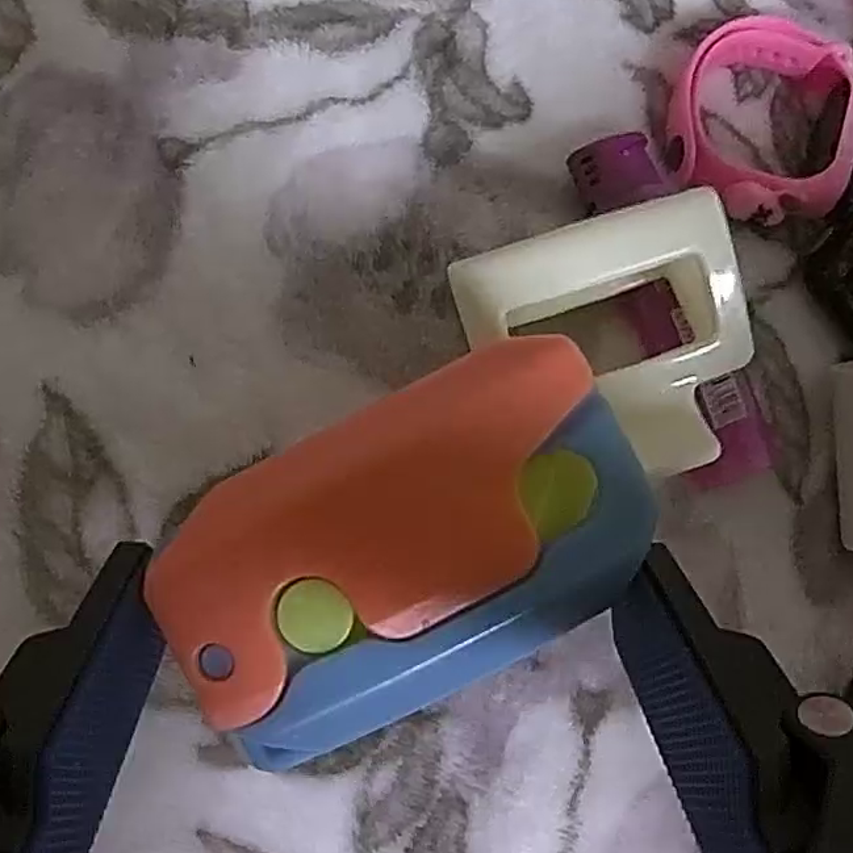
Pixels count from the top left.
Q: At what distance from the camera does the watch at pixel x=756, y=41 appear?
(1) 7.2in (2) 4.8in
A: (1) 7.2in
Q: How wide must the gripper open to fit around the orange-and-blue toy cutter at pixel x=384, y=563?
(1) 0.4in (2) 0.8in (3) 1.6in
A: (3) 1.6in
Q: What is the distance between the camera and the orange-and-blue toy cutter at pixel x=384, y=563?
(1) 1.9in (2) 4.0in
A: (2) 4.0in
